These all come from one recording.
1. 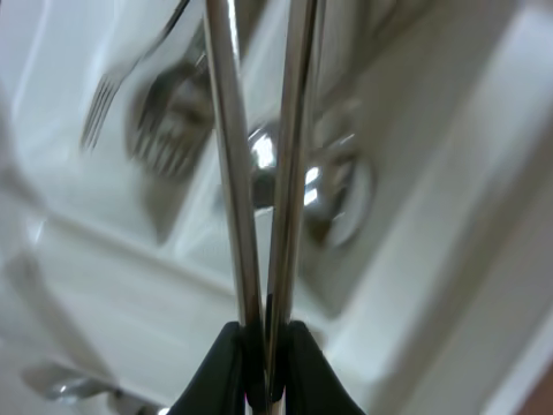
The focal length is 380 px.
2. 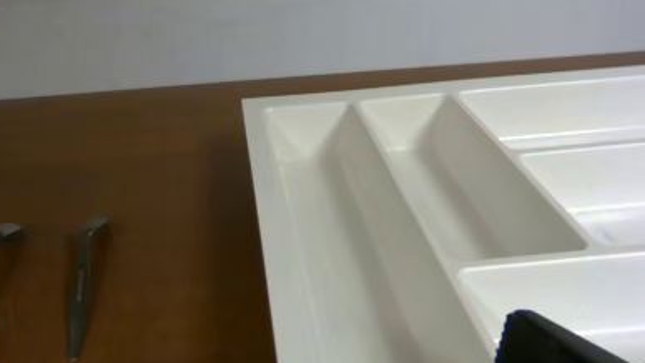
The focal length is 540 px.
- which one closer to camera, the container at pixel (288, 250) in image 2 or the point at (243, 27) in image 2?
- The container at pixel (288, 250) in image 2
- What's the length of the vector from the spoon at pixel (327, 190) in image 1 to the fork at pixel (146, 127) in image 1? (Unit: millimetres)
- 116 mm
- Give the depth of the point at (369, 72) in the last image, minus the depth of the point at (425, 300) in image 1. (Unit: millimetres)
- 373 mm
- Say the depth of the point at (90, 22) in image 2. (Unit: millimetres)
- 540 mm
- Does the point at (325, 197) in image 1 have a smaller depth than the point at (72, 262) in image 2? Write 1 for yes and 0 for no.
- 1
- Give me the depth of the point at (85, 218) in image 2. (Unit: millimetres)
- 389 mm
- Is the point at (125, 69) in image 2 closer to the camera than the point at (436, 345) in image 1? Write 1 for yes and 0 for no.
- 0
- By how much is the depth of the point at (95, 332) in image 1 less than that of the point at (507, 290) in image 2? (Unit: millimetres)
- 41 mm
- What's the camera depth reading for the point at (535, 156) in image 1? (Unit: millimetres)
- 235 mm
